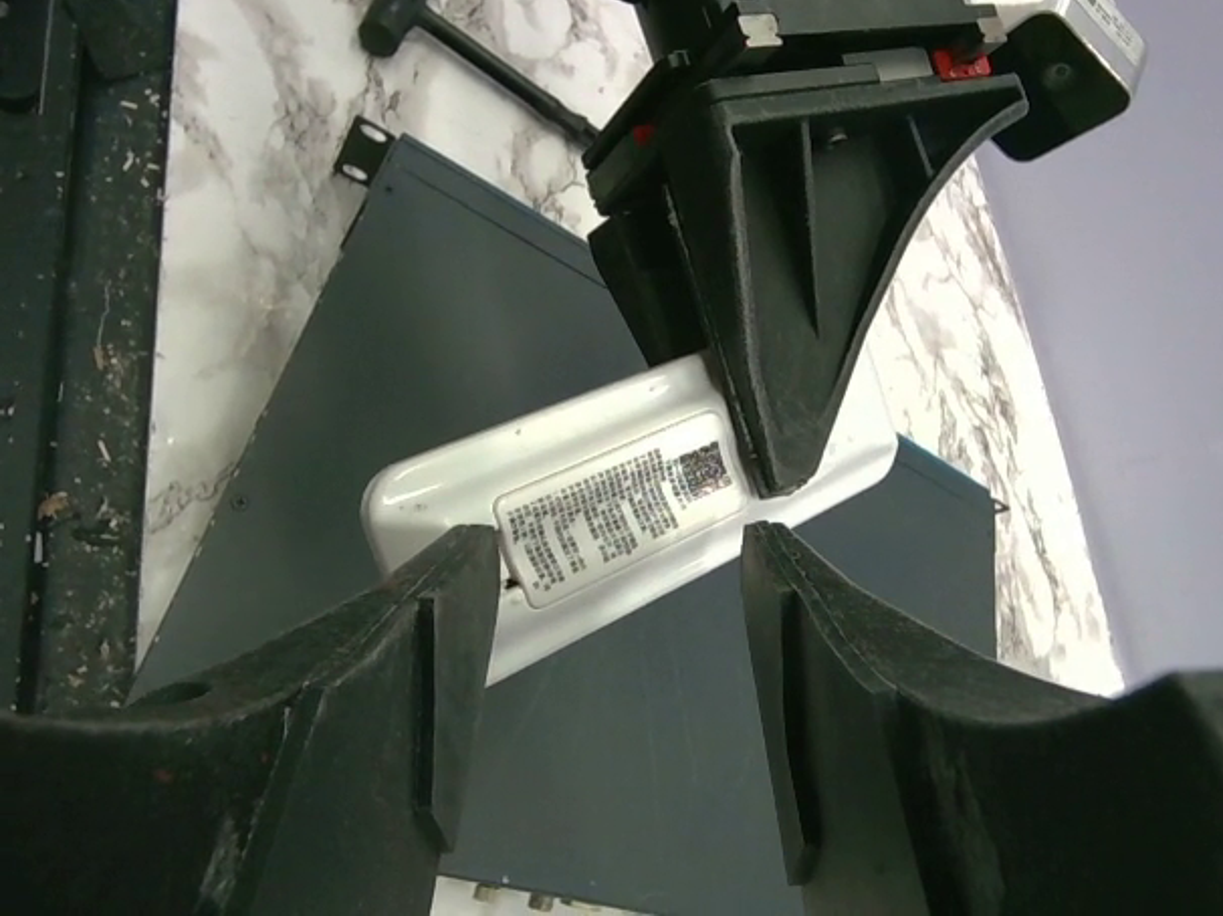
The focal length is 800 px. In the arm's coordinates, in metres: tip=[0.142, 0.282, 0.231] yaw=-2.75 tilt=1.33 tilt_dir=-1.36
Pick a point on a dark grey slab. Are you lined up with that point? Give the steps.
Dark grey slab: at (620, 789)
Going straight down, the gripper lands at: (585, 554)
Offset right in the picture ≈ 0.116 m
Offset up in the picture ≈ -0.048 m
Picture right, in the arm's axes = (cos(yaw), sin(yaw)) = (cos(-2.75), sin(-2.75)) = (-0.924, -0.382)
Picture up, in the arm's axes = (-sin(yaw), cos(yaw)) = (0.382, -0.924)
Move = offset right × picture right + offset up × picture up = 0.116 × (-0.924, -0.382) + (-0.048) × (0.382, -0.924) = (-0.126, 0.000) m
New position = tip + move = (0.142, 0.282) + (-0.126, 0.000) = (0.016, 0.282) m
Length of the move = √((-0.126)² + 0.000²) = 0.126 m
Lined up (within 0.02 m)? 0.126 ≥ 0.02, so no
